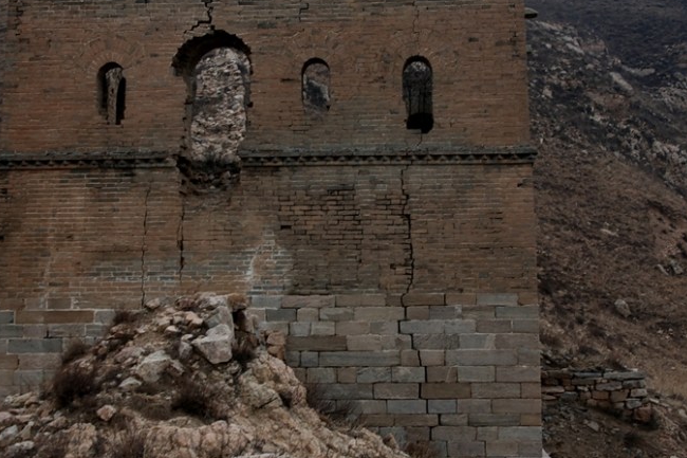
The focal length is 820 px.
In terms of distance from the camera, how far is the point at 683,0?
59287 millimetres

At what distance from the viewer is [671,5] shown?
5815 centimetres

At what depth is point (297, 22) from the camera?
11.6 meters

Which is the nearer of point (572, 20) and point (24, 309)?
point (24, 309)

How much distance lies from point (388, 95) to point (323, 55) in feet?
3.56

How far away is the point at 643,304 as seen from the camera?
86.6 ft

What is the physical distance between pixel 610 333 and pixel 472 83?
14.4 meters

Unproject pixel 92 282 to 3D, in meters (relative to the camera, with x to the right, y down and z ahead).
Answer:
(-3.45, 0.74, 11.33)

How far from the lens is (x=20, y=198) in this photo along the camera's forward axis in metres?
11.5

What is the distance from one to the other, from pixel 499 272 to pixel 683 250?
21882 millimetres

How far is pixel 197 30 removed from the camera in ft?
38.0

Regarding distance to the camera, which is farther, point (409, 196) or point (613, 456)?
point (613, 456)

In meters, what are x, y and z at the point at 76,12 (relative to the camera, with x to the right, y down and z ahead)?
(-3.85, -3.13, 11.75)

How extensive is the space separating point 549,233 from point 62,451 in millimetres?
22899

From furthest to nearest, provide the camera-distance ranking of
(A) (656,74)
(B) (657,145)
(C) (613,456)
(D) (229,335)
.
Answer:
(A) (656,74) → (B) (657,145) → (C) (613,456) → (D) (229,335)

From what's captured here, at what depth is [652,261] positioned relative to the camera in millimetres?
29101

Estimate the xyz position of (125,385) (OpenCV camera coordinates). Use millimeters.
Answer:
(-2433, 1742, 9221)

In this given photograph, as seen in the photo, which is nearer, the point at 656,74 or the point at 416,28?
the point at 416,28

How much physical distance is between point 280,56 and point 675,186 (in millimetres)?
29938

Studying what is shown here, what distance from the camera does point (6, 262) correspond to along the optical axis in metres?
11.5

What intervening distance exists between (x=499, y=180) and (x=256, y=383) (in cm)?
427

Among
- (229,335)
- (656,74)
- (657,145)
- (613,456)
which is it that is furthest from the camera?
(656,74)

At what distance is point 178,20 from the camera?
11.6 metres
